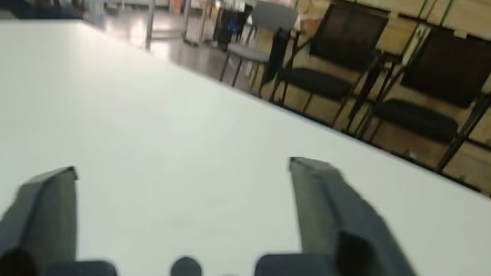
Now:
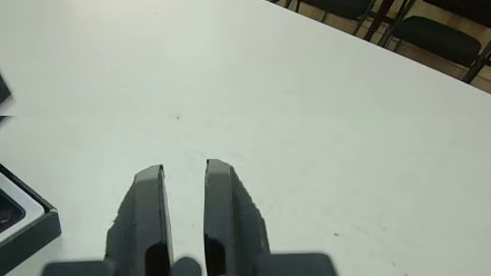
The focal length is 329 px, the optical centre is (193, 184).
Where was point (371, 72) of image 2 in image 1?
[350, 170]
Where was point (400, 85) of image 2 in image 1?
[378, 182]
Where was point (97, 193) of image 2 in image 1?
out of view
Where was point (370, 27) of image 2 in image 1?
[353, 107]
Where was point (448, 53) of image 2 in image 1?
[427, 133]
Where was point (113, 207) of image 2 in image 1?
out of view
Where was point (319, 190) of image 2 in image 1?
out of view
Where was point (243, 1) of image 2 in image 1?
[232, 99]
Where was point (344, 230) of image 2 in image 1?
out of view
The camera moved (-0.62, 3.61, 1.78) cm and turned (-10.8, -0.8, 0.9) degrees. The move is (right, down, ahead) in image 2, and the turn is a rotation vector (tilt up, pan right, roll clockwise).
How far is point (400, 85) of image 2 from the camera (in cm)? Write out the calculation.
In image 1: (378, 182)
Lens distortion: small
With the camera's turn undone = (378, 182) rotated by (10.8, 0.8, -0.9) degrees = (387, 116)
Shift in y = 116 - 85 = 31 px
Pixels from centre = 116 - 184 = -68 px
Depth = (focal length * move down - pixels from centre * move ahead) / shift = (329 * 3.61 - (-68) * 1.78) / 31 = (1187.69 - (-121.04)) / 31 = 1308.73 / 31 = 42.2 cm
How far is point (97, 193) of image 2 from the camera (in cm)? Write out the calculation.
In image 1: out of view, so can't triangulate
Depth: about 21.3 cm
